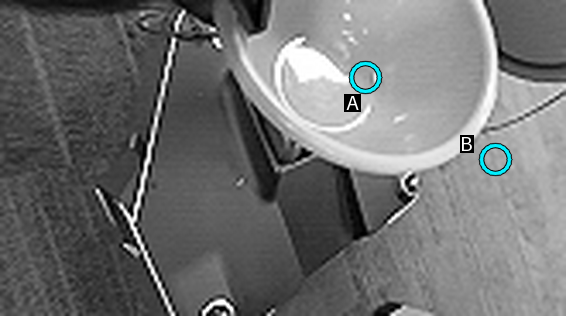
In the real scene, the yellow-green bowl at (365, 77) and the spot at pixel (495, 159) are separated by one hundred seventy-seven centimetres, point to point.
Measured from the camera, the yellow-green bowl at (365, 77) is seventeen centimetres away.
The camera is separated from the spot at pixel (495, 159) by one hundred sixty centimetres.
